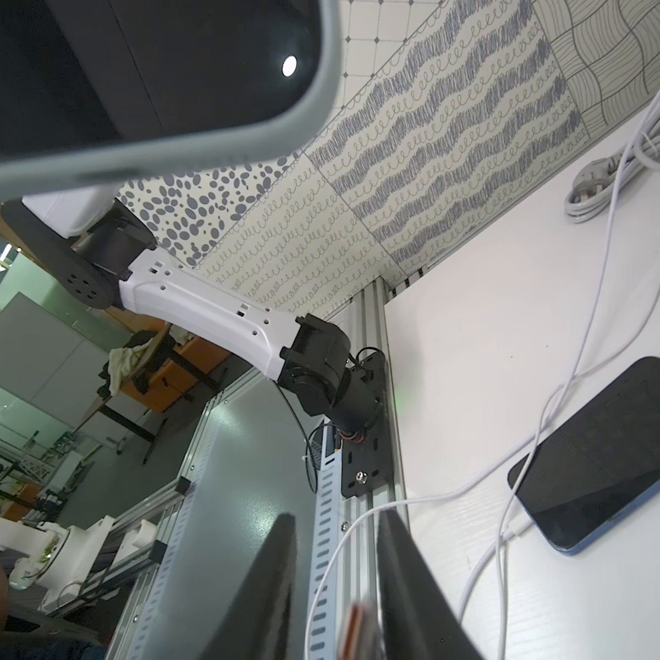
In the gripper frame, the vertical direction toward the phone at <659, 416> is down.
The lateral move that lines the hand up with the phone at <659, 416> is 9 inches right.
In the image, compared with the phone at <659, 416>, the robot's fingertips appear lower.
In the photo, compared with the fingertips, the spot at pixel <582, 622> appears lower.
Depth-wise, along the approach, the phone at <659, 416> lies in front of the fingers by 6 inches.
